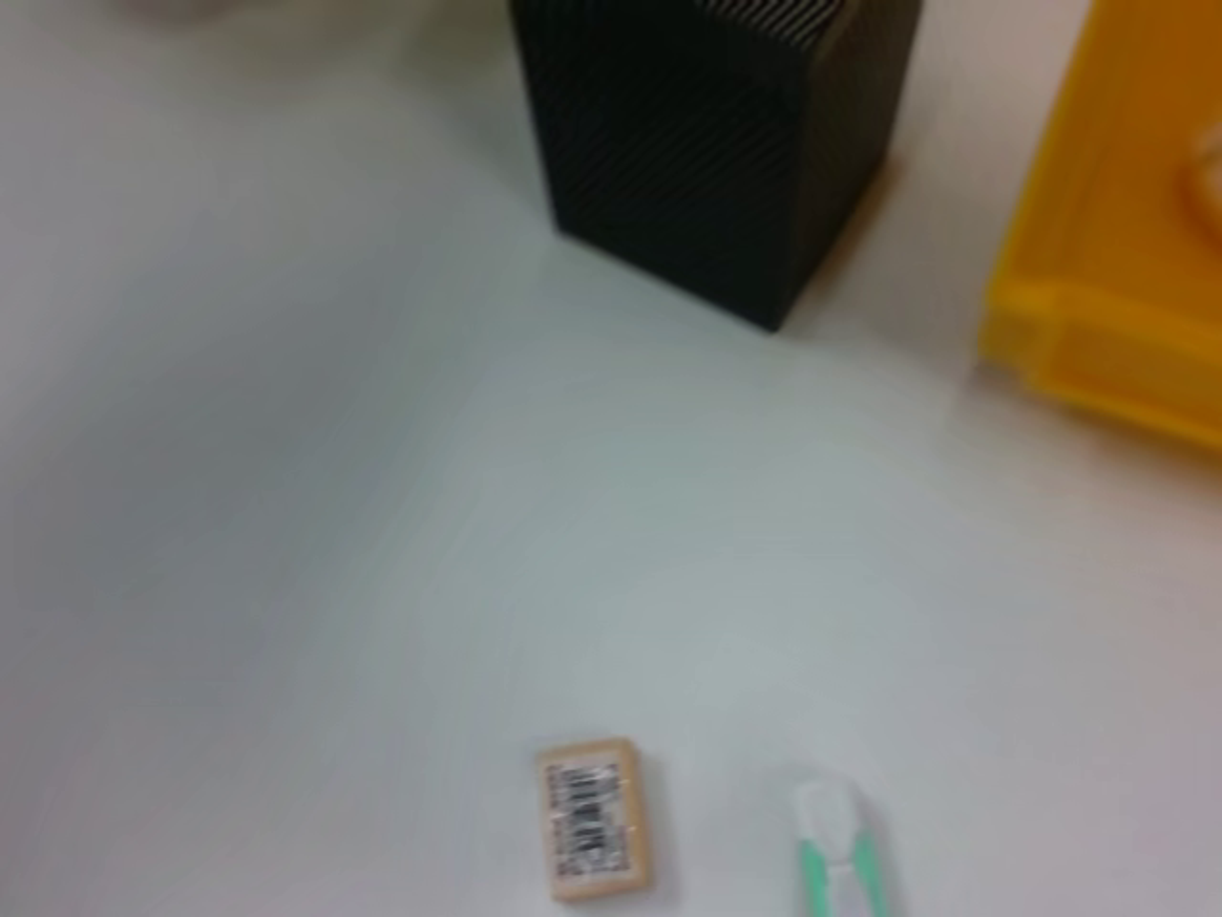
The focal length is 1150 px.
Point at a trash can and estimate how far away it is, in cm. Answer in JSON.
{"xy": [1127, 251], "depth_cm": 31.5}
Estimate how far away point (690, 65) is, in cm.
23.5
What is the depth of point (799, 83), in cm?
22.2
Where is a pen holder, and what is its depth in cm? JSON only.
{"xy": [707, 134], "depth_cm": 25.2}
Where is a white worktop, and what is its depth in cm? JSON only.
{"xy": [346, 480], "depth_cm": 30.3}
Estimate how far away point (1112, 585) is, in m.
0.281
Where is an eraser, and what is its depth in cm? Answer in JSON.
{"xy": [594, 820], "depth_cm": 25.5}
